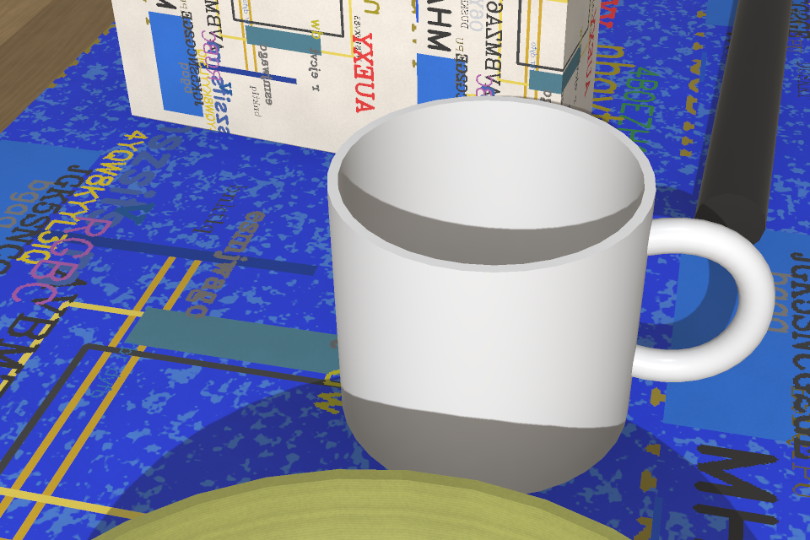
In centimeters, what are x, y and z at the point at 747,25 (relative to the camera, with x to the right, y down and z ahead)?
(15.3, -10.9, 53.2)

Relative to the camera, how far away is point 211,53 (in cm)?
48.9

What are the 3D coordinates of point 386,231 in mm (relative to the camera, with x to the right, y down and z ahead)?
(-6, -12, 377)

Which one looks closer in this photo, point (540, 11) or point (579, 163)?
point (579, 163)

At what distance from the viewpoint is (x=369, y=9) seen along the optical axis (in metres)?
0.450

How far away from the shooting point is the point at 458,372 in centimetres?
31.5

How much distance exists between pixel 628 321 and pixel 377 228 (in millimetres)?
87

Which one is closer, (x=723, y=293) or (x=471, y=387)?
(x=471, y=387)

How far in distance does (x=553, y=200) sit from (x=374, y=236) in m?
0.090

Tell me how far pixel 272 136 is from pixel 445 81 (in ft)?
0.284

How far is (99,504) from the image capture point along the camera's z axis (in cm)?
34.3

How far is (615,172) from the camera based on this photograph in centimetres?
35.0

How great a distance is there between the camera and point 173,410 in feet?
1.226

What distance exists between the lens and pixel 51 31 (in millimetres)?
2381

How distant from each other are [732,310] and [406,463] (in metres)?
0.136

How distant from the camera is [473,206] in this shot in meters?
0.387

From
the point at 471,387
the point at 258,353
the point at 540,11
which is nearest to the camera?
the point at 471,387

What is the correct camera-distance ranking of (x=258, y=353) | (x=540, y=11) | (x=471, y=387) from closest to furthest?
(x=471, y=387)
(x=258, y=353)
(x=540, y=11)

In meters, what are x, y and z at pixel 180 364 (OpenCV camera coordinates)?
(-0.074, 0.031, 0.391)

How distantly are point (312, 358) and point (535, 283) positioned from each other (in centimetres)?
11.7

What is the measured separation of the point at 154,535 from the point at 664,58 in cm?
38.2

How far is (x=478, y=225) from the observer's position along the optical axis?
1.284 ft

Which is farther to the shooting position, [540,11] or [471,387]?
[540,11]
